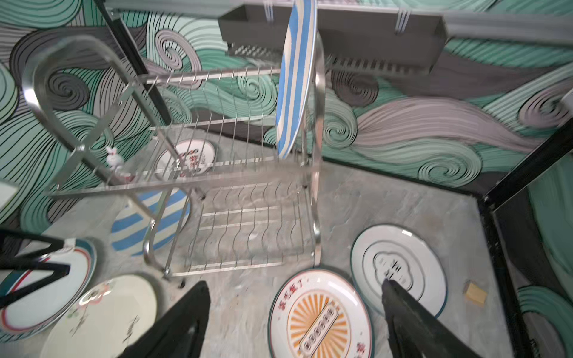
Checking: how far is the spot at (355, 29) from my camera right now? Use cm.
41.0

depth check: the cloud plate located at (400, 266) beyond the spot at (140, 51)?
no

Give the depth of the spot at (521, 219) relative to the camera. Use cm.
49.5

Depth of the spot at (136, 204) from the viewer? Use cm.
34.1

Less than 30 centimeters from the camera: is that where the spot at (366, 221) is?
no

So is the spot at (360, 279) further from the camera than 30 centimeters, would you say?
yes

